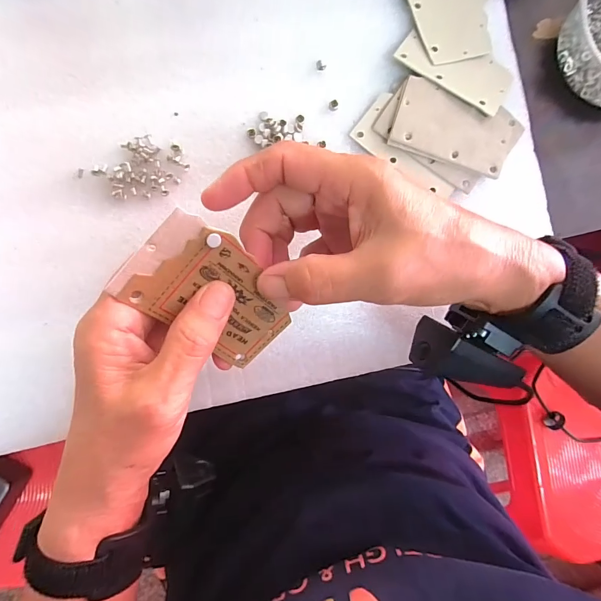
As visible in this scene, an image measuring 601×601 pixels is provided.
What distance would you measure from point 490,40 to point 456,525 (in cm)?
35.9

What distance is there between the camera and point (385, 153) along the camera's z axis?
26.9 cm

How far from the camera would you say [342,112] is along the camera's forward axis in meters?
0.27

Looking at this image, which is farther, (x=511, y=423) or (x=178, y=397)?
(x=511, y=423)

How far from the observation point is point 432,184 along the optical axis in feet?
0.89

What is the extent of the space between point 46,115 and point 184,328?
0.674 ft

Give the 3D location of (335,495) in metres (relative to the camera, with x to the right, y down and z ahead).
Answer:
(0.027, 0.150, 0.284)

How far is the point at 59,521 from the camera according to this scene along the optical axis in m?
0.18

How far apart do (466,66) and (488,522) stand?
1.138ft

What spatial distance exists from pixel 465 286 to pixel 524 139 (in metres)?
0.19

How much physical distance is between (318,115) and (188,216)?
0.511ft

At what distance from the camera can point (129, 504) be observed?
0.20m

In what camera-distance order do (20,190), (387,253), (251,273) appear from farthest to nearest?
(20,190), (251,273), (387,253)

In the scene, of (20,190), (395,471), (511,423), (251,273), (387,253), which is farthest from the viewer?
(511,423)

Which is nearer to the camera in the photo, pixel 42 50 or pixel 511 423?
pixel 42 50

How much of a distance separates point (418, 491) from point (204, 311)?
0.22 m

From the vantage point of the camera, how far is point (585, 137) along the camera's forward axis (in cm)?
30.3

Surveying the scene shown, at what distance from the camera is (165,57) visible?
26.3 centimetres

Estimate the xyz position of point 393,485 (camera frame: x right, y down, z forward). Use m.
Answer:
(0.071, 0.141, 0.281)

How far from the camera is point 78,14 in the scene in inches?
10.22

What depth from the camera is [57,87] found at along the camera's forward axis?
0.843ft

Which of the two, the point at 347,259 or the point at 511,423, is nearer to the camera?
the point at 347,259

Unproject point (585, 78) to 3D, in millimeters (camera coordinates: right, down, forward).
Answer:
(222, -173, 288)
